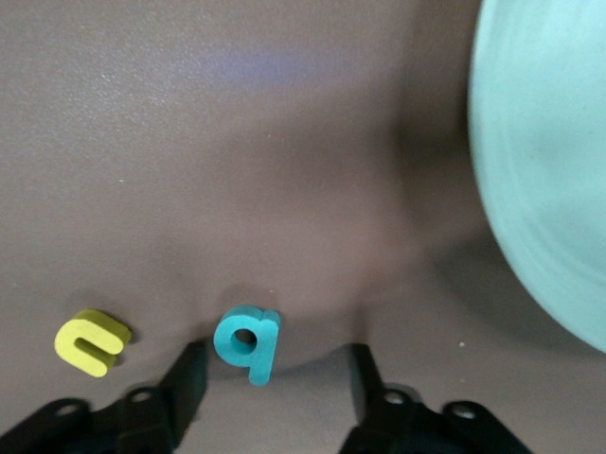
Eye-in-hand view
According to the wrist camera, the pale mint-green plate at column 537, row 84 sits relative to the claw's center line at eleven centimetres up.
Compared with the fingertips, the pale mint-green plate sits off to the side by eight centimetres right.
